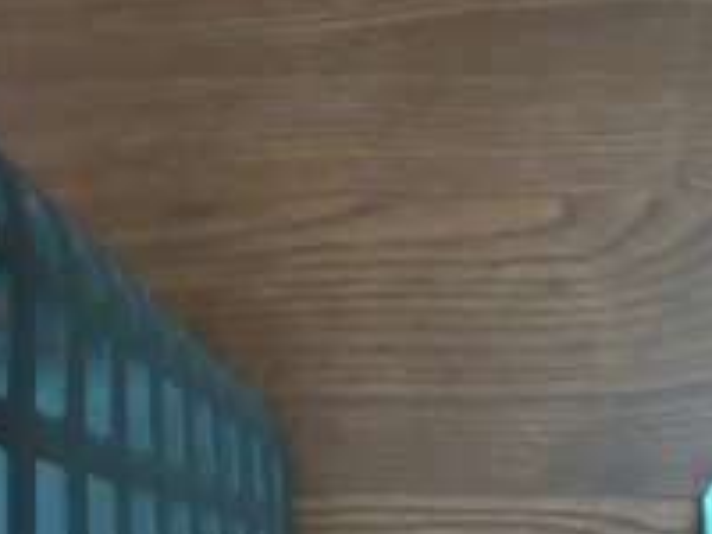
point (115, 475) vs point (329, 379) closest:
Point (115, 475).
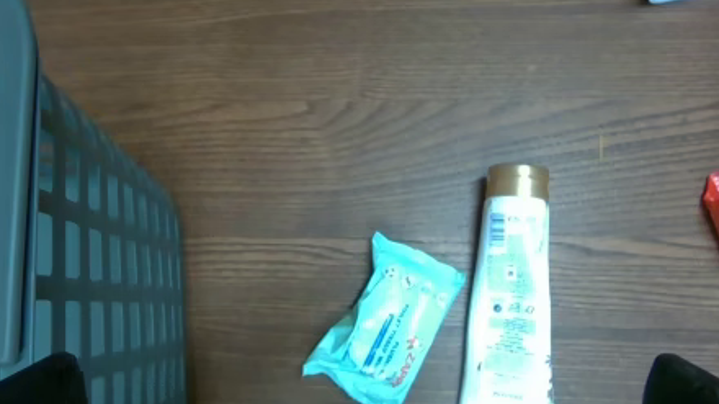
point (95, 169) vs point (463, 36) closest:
Point (95, 169).
